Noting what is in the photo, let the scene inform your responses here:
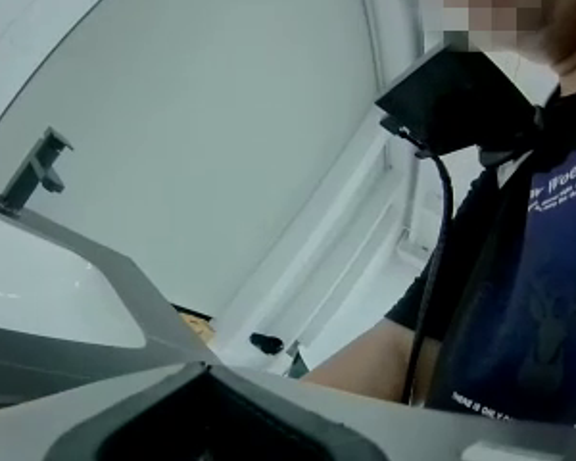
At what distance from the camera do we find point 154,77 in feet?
2.409

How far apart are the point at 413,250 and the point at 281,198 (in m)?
2.880

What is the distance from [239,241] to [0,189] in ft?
3.427

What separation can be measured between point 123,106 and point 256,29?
572 mm

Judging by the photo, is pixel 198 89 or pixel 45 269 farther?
pixel 198 89

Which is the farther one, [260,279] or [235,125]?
[260,279]

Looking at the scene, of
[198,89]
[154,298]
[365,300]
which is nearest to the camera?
[154,298]

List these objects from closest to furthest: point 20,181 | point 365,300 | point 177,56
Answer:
1. point 20,181
2. point 177,56
3. point 365,300

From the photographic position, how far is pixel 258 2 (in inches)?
34.72

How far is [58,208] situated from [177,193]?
1.401 feet

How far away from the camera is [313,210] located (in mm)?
1710

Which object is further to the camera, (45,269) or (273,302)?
(273,302)

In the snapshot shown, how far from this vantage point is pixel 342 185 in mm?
1733

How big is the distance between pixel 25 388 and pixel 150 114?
0.815 metres

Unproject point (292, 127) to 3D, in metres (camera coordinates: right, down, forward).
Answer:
(0.035, -0.478, 1.344)

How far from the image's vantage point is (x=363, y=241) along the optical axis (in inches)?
97.68

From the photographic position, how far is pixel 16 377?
16.4cm

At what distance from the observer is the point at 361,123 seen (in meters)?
1.850

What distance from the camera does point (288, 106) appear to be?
4.131 ft

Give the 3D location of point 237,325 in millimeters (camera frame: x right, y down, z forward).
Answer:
(-260, 521, 1541)

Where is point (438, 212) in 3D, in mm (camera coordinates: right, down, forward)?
(1556, -176, 3017)

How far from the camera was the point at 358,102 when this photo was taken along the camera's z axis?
1724 mm

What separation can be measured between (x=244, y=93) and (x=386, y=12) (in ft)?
3.409
